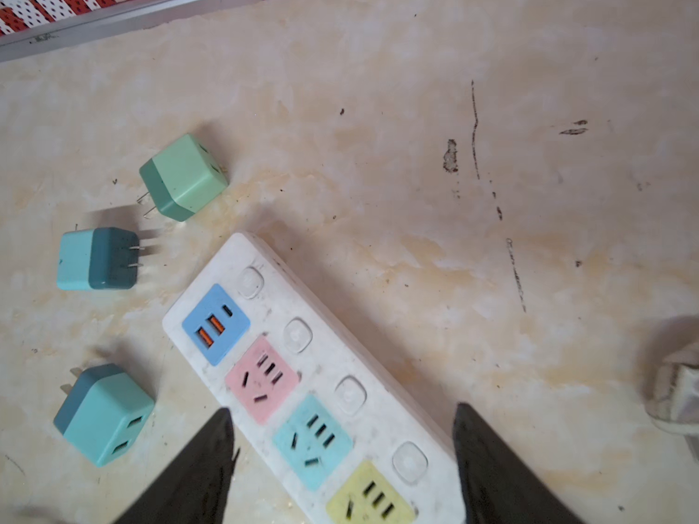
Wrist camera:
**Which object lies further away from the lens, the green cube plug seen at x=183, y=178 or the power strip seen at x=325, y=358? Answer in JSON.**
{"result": "green cube plug"}

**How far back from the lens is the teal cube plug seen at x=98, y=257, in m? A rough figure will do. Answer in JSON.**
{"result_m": 0.21}

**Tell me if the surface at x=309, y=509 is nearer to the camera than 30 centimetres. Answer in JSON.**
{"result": true}

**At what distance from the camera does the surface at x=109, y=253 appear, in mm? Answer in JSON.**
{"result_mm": 213}

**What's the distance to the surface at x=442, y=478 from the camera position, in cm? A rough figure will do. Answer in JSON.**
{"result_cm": 16}

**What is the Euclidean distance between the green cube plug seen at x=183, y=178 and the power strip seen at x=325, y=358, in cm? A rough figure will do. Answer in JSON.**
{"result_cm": 15}

